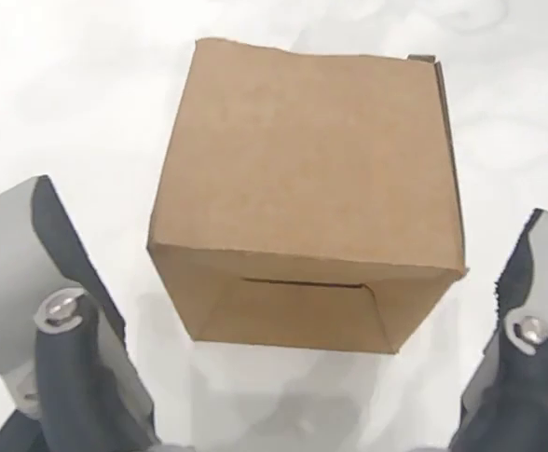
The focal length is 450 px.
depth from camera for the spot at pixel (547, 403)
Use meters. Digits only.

0.08

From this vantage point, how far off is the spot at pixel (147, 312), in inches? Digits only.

7

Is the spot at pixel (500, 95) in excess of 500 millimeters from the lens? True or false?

False.

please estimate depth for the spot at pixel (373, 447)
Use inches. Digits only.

6

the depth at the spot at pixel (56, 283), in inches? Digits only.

3

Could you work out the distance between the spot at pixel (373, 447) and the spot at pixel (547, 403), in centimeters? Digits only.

10

